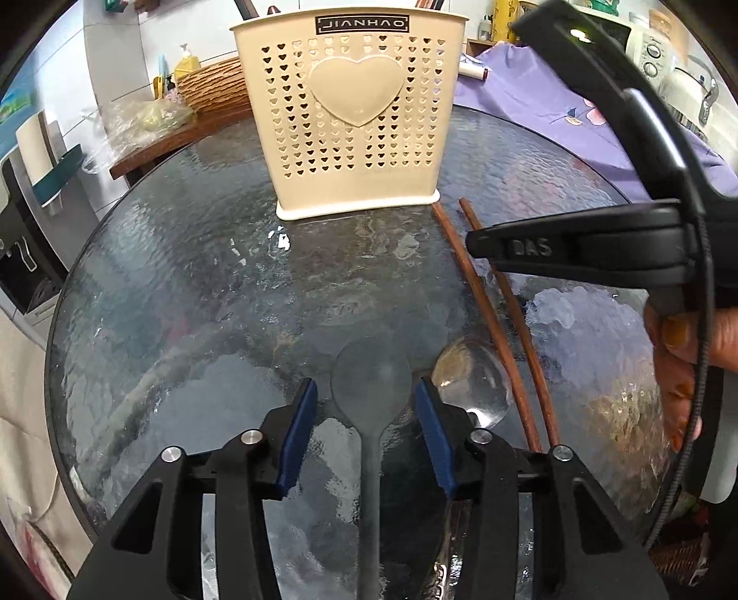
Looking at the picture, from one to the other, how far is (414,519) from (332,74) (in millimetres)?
233

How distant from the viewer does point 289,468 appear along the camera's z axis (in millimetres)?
71

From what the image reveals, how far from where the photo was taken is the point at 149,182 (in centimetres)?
30.6

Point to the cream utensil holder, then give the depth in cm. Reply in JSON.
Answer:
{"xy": [351, 116], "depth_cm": 14.8}

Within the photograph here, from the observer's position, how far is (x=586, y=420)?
11.5cm

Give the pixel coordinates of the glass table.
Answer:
(185, 286)

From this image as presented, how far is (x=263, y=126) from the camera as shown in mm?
143

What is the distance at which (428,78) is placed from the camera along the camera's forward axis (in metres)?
0.13

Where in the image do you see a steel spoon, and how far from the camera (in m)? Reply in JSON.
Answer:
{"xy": [475, 383], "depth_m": 0.133}

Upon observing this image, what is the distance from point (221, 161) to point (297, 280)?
271 mm

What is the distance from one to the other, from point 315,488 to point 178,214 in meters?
0.28

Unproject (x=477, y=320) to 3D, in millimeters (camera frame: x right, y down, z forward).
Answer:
(63, 5, 155)

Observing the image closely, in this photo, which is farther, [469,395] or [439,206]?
[439,206]

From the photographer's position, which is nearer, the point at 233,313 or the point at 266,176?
the point at 233,313

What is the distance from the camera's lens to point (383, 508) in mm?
100

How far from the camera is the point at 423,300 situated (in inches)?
6.44

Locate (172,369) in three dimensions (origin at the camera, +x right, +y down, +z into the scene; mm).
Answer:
(-118, 35, 138)

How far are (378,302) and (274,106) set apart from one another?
138mm

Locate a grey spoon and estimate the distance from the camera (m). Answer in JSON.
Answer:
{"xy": [371, 393], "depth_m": 0.132}

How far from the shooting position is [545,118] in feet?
1.60
